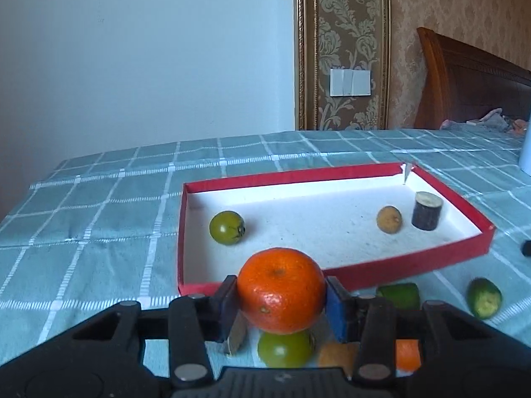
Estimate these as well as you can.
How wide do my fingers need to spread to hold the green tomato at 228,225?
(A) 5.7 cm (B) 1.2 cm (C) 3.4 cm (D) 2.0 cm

(C)

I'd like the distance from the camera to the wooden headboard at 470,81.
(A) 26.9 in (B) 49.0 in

(B)

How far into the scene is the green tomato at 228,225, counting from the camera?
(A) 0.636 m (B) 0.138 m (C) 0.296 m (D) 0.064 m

(C)

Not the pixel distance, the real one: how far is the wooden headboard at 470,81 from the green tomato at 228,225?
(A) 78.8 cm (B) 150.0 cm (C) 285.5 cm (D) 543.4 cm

(B)

